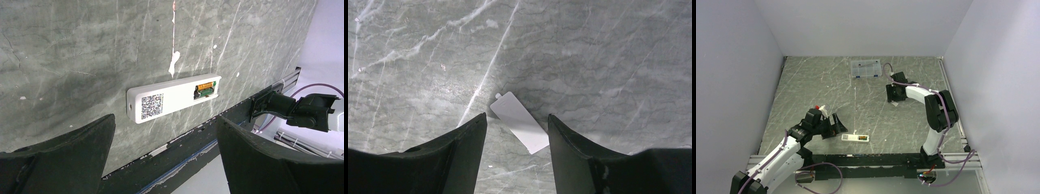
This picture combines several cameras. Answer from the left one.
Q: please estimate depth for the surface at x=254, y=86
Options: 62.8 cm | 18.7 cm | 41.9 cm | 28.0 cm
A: 41.9 cm
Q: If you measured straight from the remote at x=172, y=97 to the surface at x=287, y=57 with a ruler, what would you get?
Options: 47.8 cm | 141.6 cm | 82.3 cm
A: 47.8 cm
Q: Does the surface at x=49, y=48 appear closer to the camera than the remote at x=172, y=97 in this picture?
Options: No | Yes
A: Yes
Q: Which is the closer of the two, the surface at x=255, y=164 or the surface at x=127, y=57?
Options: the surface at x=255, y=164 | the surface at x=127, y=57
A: the surface at x=255, y=164
